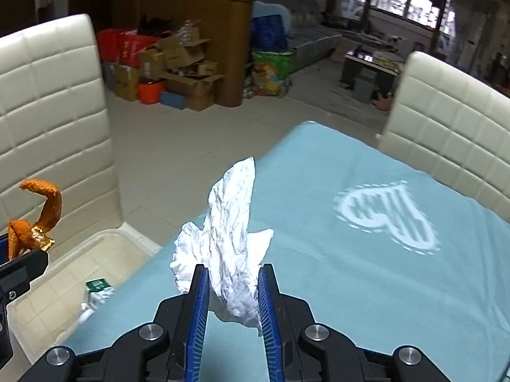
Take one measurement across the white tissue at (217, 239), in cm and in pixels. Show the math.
Actual size ≈ 4.4 cm
Endpoints: (178, 235), (267, 246)
Size in pixels = sqrt((267 - 178)^2 + (246 - 235)^2) = 90 px
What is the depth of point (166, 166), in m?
1.68
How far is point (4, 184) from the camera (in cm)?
42.2
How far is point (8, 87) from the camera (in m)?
0.36
